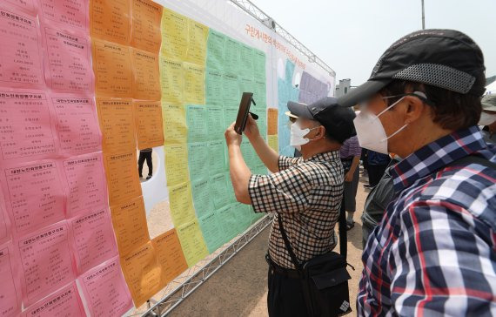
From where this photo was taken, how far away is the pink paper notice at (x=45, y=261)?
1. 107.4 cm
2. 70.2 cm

1.

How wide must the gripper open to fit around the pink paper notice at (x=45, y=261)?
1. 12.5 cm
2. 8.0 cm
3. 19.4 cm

3.

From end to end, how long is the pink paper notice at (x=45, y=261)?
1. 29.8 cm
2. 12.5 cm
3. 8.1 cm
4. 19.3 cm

1.

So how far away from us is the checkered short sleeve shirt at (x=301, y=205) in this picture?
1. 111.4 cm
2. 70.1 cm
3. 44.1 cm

1.

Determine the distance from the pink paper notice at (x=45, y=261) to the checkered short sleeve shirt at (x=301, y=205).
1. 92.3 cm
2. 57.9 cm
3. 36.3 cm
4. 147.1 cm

1.

